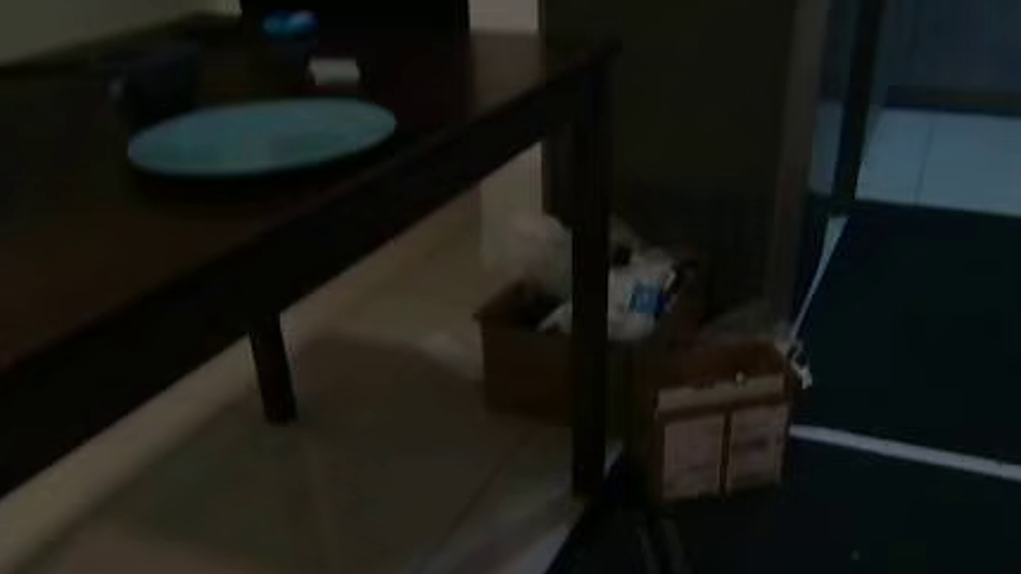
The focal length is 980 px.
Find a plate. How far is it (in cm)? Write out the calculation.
Location: (286, 124)
Endpoints: (129, 154), (395, 121)
Span in the image = sqrt((395 - 129)**2 + (154 - 121)**2) = 268 px
True span ~ 21.1 cm
Distance = focal length * true span / span in the image = 980 * 21.1 / 268 = 77.2 cm
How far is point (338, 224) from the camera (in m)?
0.729
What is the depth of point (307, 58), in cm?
111.6
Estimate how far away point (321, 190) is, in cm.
71.8
